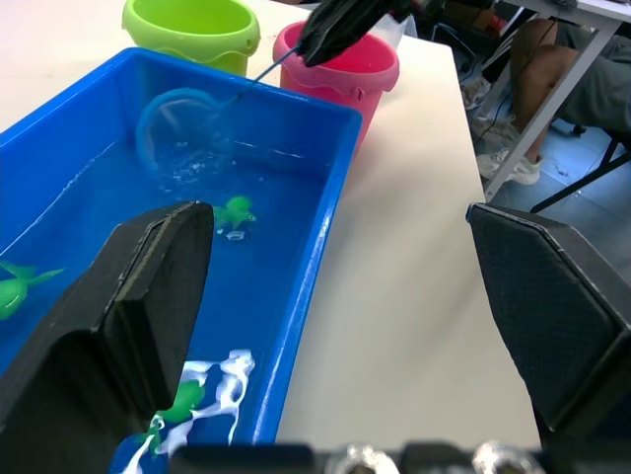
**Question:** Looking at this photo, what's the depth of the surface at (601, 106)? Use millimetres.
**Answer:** 1047 mm

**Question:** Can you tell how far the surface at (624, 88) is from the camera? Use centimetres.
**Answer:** 101.6 cm

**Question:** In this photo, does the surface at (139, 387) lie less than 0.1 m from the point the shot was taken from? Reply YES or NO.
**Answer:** YES

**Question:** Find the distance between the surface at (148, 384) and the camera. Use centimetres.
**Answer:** 6.6 cm

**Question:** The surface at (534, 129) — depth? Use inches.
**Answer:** 42.9 in

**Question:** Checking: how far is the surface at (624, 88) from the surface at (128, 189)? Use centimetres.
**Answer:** 126.2 cm

